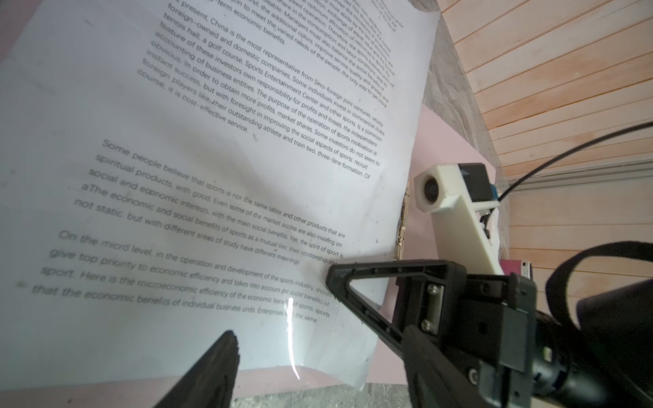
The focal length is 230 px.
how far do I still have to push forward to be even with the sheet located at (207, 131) 7.1 centimetres.
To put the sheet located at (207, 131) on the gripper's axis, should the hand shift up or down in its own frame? Up.
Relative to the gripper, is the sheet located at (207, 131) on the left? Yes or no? Yes.
